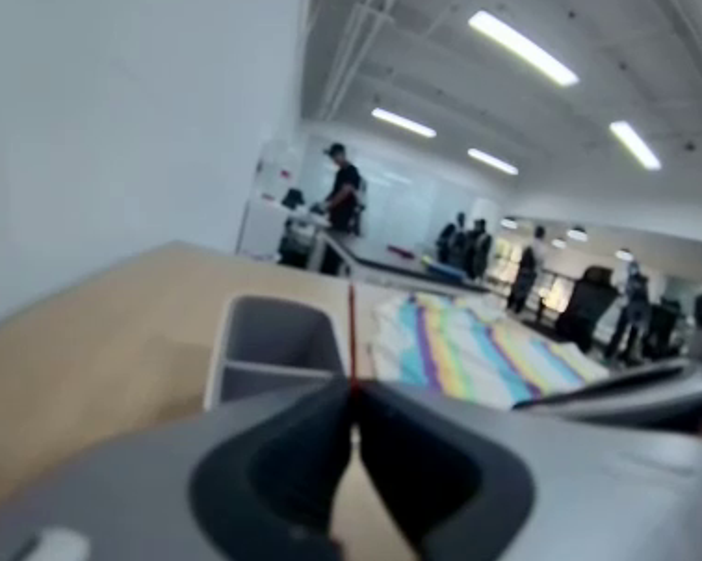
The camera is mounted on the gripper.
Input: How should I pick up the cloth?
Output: Pinch a raised fold or edge and lift gently.
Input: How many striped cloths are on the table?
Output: There is one striped cloth on the table.
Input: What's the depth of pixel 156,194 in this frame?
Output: about 523mm
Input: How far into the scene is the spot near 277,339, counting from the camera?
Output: about 246mm
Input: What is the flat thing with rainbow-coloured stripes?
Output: A striped cloth, like a towel.
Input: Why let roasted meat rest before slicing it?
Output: Resting helps the meat keep more of its juices when it is cut.
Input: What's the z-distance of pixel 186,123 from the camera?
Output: about 546mm
